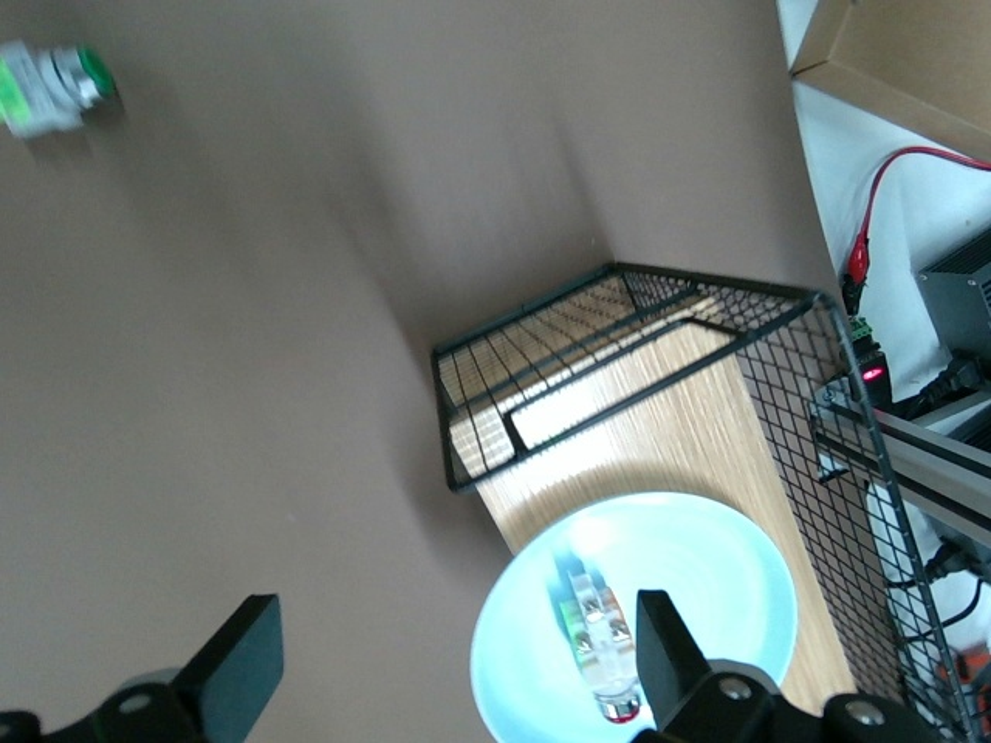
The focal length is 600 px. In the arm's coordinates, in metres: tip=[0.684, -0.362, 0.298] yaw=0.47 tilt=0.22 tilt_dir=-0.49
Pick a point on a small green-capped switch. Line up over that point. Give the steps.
Small green-capped switch: pixel (47, 85)
Where the gripper would land: (445, 450)
Gap right in the picture ≈ -0.224 m
Gap up in the picture ≈ 0.183 m
Picture right, in the arm's axes = (cos(yaw), sin(yaw)) = (cos(0.47), sin(0.47)) = (0.892, 0.453)
Picture up, in the arm's axes = (-sin(yaw), cos(yaw)) = (-0.453, 0.892)
Move = gap right · picture right + gap up · picture up = -0.224 · (0.892, 0.453) + 0.183 · (-0.453, 0.892) = (-0.283, 0.062) m
Goal = tip + move = (0.684, -0.362) + (-0.283, 0.062) = (0.401, -0.300) m
Distance to move = √((-0.283)² + 0.062²) = 0.290 m
Lined up to begin with (within 0.02 m)? 0.290 ≥ 0.02, so no
